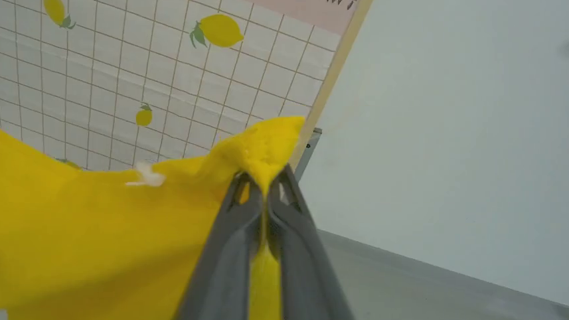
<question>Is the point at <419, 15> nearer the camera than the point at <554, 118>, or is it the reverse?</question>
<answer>point at <419, 15></answer>
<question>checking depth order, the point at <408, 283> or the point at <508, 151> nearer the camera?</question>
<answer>point at <508, 151></answer>
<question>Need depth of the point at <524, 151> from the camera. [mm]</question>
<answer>769</answer>
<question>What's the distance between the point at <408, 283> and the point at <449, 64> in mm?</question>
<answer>609</answer>
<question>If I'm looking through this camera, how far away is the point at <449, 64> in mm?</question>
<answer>668</answer>
